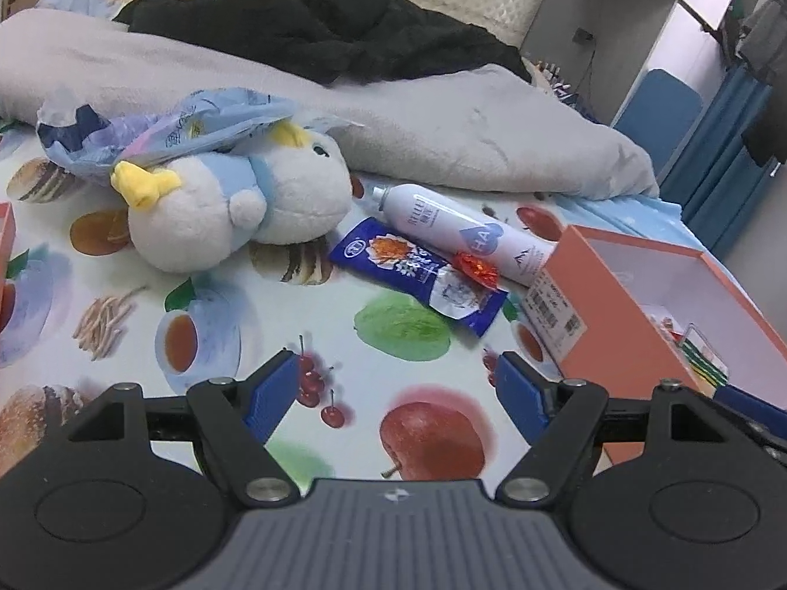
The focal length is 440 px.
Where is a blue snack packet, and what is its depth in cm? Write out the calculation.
Pixel: (417, 277)
Opposite edges: (345, 236), (497, 313)
Size in pixels = sqrt((497 - 345)**2 + (313 - 236)**2) = 170 px
Physical size ~ 17.9 cm
Depth = focal length * physical size / size in pixels = 440 * 17.9 / 170 = 46.3 cm
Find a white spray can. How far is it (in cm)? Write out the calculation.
Pixel: (458, 230)
Opposite edges: (448, 252), (467, 208)
Size in pixels = sqrt((467 - 448)**2 + (252 - 208)**2) = 48 px
Physical size ~ 5.5 cm
Depth = focal length * physical size / size in pixels = 440 * 5.5 / 48 = 50.4 cm
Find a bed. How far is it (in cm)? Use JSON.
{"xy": [213, 312], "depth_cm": 33.6}
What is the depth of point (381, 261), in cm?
43.6
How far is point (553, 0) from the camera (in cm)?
183.1
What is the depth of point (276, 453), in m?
0.265
